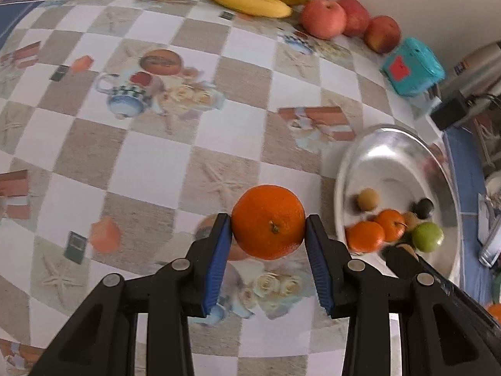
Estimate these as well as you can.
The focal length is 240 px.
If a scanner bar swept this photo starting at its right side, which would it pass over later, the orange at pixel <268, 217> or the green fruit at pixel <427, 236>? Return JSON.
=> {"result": "the orange"}
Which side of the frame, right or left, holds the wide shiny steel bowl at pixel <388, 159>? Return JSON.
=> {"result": "right"}
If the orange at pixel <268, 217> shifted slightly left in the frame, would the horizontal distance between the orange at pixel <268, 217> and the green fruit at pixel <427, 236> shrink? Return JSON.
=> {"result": "no"}
